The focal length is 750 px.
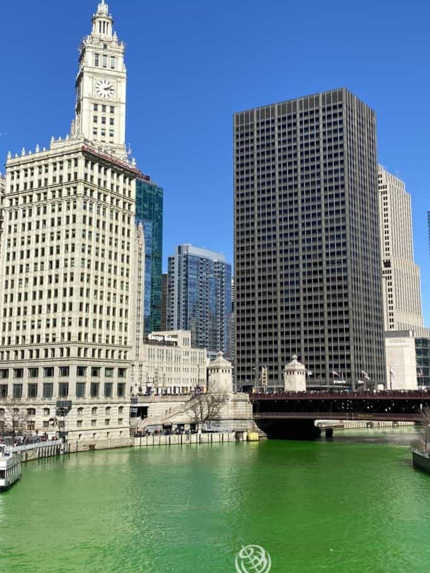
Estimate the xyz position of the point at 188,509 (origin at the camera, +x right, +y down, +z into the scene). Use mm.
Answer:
(-2509, 22274, 76175)

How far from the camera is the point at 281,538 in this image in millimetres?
61395

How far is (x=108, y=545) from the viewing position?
60.0 metres

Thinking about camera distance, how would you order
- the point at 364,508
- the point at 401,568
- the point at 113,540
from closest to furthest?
1. the point at 401,568
2. the point at 113,540
3. the point at 364,508

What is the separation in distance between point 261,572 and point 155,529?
1777 cm

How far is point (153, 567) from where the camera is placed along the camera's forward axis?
53.1 meters

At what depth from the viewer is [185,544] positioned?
2365 inches

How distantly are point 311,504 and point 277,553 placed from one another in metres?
22.9

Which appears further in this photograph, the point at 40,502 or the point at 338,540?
the point at 40,502

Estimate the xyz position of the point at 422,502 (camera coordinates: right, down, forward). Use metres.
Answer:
(21.78, 22.54, 78.24)

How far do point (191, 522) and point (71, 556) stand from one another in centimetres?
1539

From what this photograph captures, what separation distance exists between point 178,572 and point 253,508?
2608 centimetres

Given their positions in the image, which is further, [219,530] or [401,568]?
[219,530]

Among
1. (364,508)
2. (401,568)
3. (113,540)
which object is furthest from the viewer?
(364,508)

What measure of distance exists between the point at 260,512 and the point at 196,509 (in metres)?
6.70

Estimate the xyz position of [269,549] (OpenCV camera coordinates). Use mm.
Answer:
(4182, 19967, 57652)

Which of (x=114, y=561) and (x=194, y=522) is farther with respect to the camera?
(x=194, y=522)

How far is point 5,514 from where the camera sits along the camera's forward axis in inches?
2912

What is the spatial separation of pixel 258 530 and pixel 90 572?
18.2m

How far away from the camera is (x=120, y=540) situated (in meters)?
62.1

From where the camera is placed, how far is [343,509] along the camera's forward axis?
7497 centimetres

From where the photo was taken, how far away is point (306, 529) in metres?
65.0

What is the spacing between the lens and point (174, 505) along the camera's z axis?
7936 centimetres
